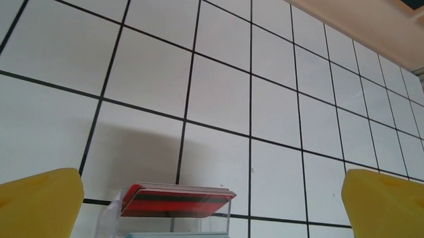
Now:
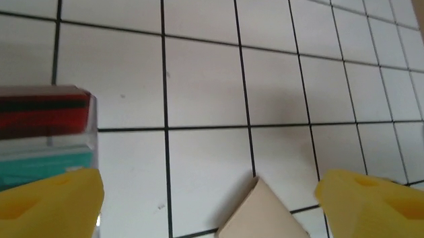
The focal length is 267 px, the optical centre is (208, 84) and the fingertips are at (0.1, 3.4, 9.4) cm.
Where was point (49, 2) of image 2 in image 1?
[180, 105]
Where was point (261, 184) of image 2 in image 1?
out of view
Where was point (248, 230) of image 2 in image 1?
out of view
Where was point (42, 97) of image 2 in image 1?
[209, 195]
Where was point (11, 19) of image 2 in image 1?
[158, 117]
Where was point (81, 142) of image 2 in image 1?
[222, 229]
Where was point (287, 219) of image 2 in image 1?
out of view
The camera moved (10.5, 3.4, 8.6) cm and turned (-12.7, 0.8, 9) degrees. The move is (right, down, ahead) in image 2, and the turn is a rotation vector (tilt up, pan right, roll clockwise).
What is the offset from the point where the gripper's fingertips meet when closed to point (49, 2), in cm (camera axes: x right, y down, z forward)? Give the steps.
Same point in image 1: (180, 105)
Lens distortion: small
With the camera's turn undone = (180, 105) rotated by (12.7, -0.8, -9) degrees = (175, 50)
Parallax in x = 175 - 49 = 126 px
Pixels from centre = 175 - 208 = -33 px
Depth = (focal length * move right - pixels from centre * move ahead) / parallax = (267 * 10.5 - (-33) * 8.6) / 126 = (2803.5 - (-283.8)) / 126 = 3087.3 / 126 = 24.5 cm
Right of the camera ≈ -14.8 cm
Down from the camera ≈ -7.6 cm
From the fingertips = (right, down, depth) - fingertips = (-14.8, -7.6, 24.5) - (0.1, 3.4, 9.4) = (-14.9, -11.0, 15.1) cm
Between the fingers? no
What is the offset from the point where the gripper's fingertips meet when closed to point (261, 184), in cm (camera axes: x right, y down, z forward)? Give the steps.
Same point in image 1: out of view, so can't triangulate
Depth by eye ≈ 28.6 cm
Right of the camera = (x - centre x) * depth / focal length = (261 - 208) * 28.6 / 267 = 5.7 cm
Down from the camera = (y - centre y) * depth / focal length = (184 - 84) * 28.6 / 267 = 10.7 cm
From the fingertips = (right, down, depth) - fingertips = (5.7, 10.7, 28.6) - (0.1, 3.4, 9.4) = (5.6, 7.3, 19.2) cm
Between the fingers? no
